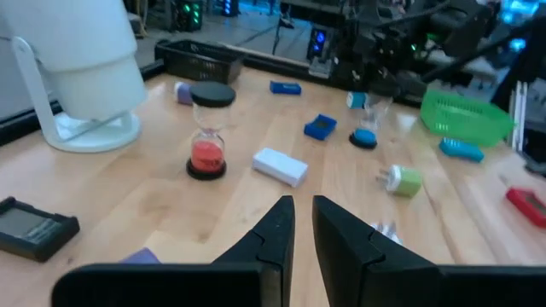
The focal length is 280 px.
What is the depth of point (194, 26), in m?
3.735
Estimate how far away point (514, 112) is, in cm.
56.5
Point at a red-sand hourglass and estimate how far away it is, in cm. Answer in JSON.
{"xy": [213, 95], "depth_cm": 26.3}
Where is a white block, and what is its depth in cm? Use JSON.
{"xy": [274, 163], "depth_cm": 33.0}
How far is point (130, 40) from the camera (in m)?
0.294
